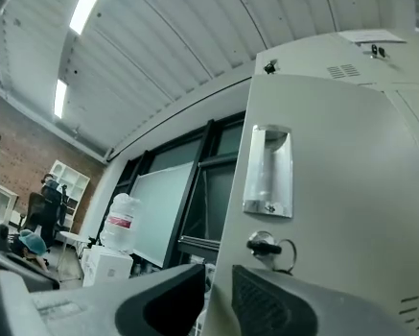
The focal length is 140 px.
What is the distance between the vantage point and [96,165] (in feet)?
11.620

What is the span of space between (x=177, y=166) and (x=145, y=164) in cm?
125.7

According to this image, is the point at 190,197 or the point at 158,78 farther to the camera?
the point at 158,78

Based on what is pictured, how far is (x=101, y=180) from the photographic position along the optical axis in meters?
3.379

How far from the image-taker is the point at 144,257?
1.464 metres

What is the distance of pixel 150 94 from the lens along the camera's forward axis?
2.171 metres

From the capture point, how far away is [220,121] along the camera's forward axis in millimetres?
1945

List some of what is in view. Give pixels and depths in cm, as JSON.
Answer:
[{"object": "lock", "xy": [262, 246], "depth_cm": 10.3}]

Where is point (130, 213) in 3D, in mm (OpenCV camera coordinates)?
(-653, 355, 1073)

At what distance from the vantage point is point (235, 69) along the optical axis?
1.600m

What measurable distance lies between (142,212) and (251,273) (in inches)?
51.72

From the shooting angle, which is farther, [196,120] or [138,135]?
[138,135]

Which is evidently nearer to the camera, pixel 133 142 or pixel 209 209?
pixel 209 209

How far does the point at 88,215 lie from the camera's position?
2.708 m

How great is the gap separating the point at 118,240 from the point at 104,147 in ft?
12.874

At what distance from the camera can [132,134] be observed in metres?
3.064

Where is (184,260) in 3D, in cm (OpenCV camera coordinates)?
(-24.4, 85.0, 116.4)

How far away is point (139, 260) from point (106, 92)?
278.6cm
